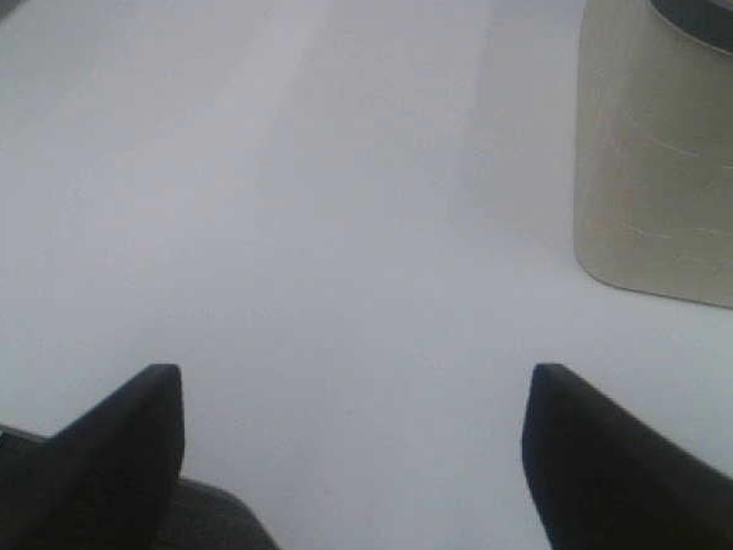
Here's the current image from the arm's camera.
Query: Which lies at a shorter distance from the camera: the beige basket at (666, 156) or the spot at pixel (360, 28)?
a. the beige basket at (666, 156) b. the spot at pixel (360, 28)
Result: a. the beige basket at (666, 156)
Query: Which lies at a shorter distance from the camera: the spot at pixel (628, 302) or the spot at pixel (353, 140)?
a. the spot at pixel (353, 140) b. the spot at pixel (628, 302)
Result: b. the spot at pixel (628, 302)
